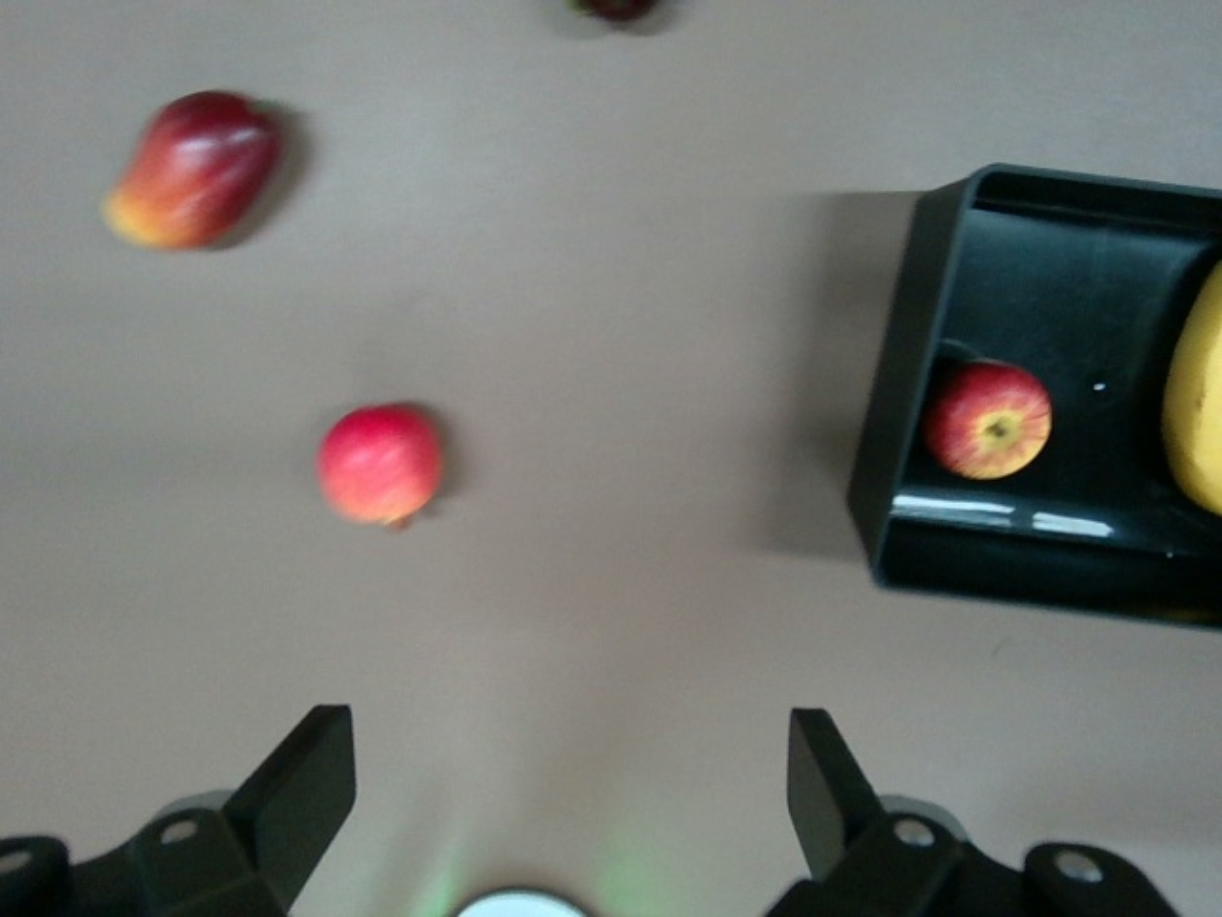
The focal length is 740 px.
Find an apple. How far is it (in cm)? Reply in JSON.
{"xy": [986, 419], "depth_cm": 44.6}
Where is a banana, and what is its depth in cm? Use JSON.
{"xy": [1194, 381], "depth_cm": 46.5}
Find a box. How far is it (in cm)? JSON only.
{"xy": [1066, 276], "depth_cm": 48.0}
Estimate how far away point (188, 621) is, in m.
0.596
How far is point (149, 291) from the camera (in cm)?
51.0
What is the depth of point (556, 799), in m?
0.637
